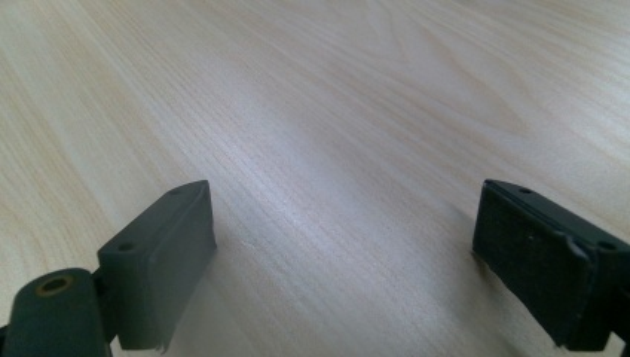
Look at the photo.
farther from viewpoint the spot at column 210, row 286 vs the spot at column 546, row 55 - The spot at column 546, row 55
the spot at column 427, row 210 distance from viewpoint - 10.9 cm
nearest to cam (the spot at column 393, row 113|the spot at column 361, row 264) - The spot at column 361, row 264
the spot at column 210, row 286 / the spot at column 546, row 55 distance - 16.6 cm
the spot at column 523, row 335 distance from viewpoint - 9.1 cm
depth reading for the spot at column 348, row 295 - 9.7 cm
